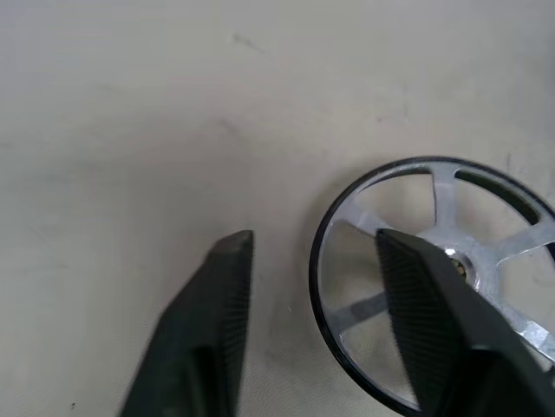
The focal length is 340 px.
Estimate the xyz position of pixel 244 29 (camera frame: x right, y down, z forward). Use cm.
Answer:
(-1.8, -9.2, 16.7)

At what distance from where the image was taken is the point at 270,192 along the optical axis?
136 millimetres

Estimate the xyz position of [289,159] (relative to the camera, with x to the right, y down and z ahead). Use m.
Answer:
(0.004, -0.022, 0.143)

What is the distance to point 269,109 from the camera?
0.152 meters

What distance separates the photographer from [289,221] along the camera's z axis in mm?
131

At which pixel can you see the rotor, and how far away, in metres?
(486,261), 0.108 metres

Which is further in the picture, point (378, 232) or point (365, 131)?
point (365, 131)

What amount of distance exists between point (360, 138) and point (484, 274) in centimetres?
7.4

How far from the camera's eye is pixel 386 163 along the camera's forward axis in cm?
13.9

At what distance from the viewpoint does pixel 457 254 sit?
0.376 feet

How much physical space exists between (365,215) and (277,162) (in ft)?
0.141

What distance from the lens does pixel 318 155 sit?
0.474ft

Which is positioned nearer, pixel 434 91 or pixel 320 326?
pixel 320 326

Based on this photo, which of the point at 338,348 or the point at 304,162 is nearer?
the point at 338,348

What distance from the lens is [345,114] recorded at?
0.154 metres

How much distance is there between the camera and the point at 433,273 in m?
0.070

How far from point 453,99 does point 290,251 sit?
11.2 centimetres

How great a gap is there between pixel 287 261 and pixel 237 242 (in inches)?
1.49
